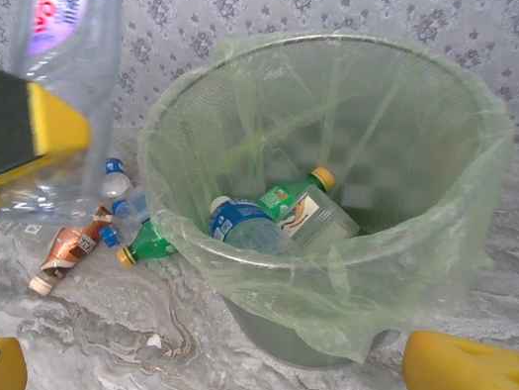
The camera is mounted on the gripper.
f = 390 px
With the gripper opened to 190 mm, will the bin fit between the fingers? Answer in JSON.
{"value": false}

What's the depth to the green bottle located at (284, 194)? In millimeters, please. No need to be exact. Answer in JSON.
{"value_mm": 456}

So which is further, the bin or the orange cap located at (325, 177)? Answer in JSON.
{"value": "orange cap"}

